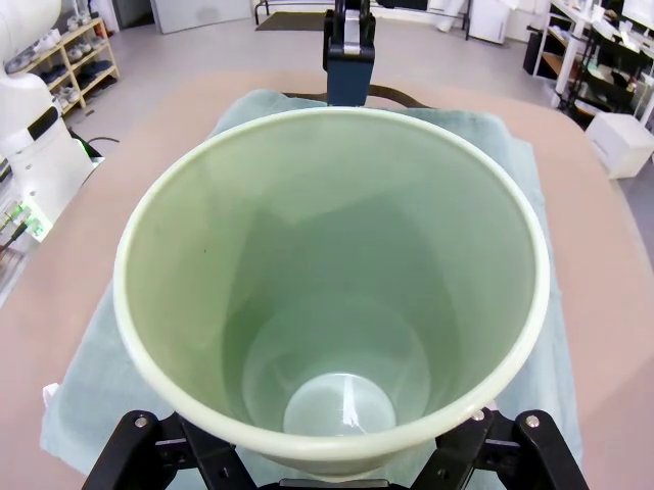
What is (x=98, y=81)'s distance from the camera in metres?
2.37

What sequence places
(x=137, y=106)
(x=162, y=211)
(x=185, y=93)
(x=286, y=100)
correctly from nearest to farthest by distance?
1. (x=162, y=211)
2. (x=286, y=100)
3. (x=185, y=93)
4. (x=137, y=106)

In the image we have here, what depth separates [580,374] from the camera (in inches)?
8.45

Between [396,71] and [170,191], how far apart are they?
2.62m

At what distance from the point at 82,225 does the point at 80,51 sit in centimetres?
288.0

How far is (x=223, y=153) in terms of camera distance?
106 millimetres

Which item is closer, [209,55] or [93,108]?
[93,108]

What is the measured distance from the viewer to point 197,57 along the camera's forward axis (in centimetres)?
266.1

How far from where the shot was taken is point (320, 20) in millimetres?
3113

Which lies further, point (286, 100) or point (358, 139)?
point (286, 100)

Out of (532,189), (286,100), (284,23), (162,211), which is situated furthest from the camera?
(284,23)

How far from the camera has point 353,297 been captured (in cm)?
14.9

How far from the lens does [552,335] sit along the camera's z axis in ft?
0.74

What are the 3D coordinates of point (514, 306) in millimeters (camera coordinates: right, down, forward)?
(44, 13, 81)

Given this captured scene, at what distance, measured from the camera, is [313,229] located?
5.18 inches

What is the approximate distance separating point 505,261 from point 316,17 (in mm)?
3893

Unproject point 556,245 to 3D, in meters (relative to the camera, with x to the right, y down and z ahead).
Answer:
(0.199, -0.007, 0.287)

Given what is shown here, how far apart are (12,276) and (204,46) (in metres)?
3.11

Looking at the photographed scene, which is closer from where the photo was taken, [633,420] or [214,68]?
[633,420]

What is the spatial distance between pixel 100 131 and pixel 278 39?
1.68 metres

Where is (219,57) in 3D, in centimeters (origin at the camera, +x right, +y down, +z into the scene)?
(-91.3, -159.0, 262.1)

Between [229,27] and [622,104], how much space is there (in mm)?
3510

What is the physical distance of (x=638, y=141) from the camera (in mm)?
1438
